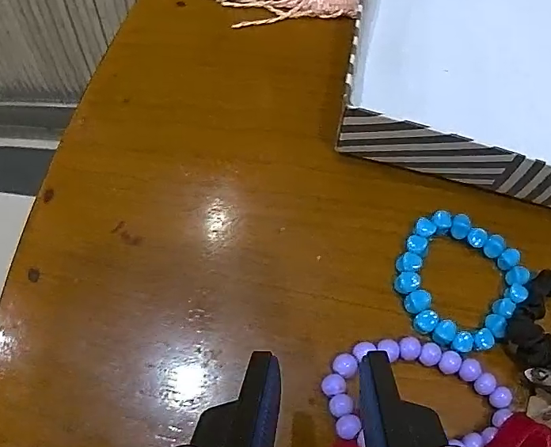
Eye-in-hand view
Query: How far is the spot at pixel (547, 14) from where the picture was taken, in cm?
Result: 28.4
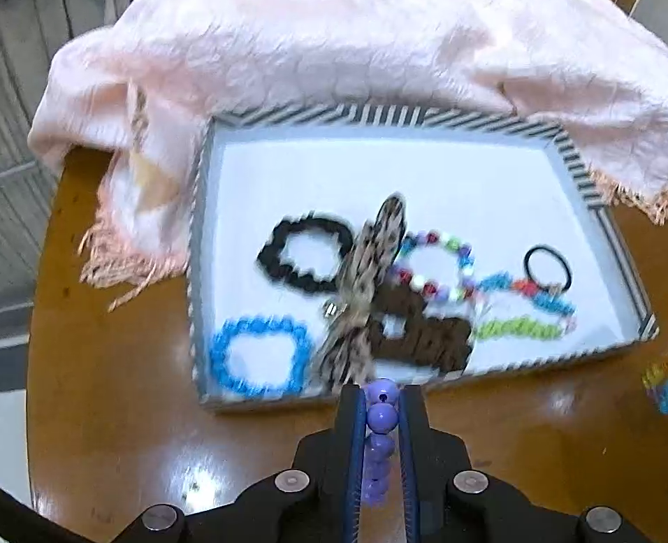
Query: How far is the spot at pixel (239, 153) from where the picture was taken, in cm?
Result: 34.6
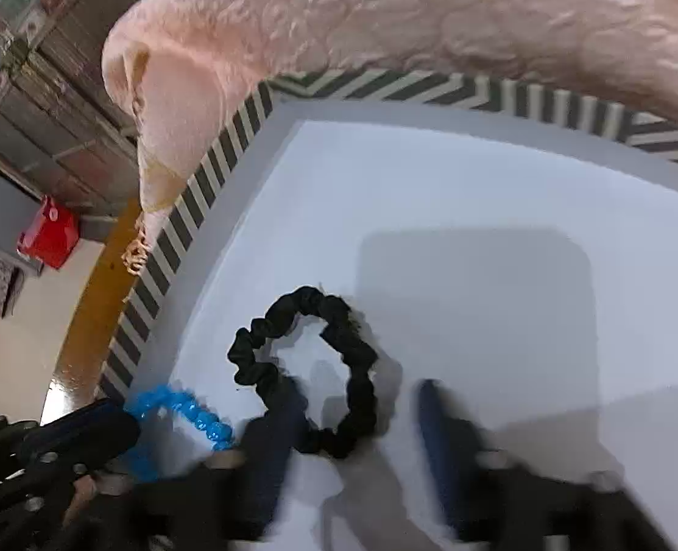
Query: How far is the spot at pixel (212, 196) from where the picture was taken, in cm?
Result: 18.1
